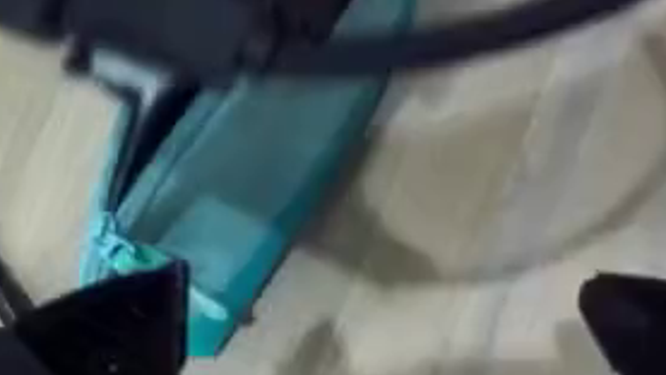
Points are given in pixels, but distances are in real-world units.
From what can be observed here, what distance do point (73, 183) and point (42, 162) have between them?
23 millimetres

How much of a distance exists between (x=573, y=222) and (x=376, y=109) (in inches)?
3.94

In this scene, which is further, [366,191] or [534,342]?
[366,191]

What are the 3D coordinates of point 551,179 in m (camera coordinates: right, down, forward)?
(0.092, -0.003, 0.400)

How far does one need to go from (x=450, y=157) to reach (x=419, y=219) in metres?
0.03

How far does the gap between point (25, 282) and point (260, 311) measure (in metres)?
0.13

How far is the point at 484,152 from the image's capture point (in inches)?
16.05

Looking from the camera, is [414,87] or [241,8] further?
[414,87]

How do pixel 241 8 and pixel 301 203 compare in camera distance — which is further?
pixel 301 203

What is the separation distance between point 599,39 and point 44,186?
0.896ft

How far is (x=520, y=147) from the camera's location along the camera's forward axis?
0.41 m

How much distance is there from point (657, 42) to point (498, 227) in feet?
0.34

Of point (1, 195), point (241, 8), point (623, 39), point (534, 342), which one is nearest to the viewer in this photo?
point (241, 8)

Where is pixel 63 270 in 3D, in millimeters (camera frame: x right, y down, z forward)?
(-136, 42, 427)

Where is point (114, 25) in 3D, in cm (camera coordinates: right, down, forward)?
(-4.1, -3.0, 16.1)

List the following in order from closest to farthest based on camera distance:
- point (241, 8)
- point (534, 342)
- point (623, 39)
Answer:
1. point (241, 8)
2. point (534, 342)
3. point (623, 39)

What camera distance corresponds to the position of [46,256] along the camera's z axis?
1.412ft

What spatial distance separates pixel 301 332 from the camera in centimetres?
39.9

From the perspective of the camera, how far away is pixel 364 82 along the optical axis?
401 millimetres

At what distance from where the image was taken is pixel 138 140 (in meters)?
0.32

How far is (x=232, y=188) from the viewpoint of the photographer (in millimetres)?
354

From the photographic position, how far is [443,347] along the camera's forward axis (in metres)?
0.39

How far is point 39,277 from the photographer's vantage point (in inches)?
16.85
